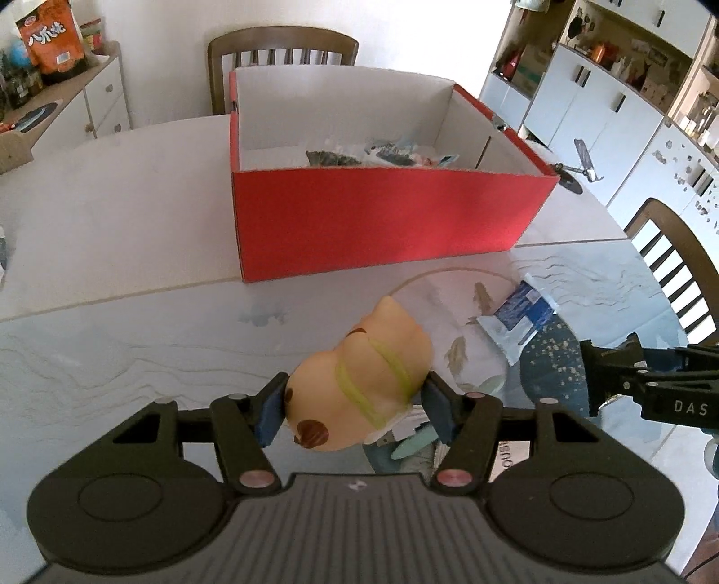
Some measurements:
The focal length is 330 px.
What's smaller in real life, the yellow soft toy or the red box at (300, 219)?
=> yellow soft toy
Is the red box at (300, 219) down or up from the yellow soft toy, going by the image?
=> up
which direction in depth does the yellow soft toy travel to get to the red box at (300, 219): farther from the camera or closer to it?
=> farther
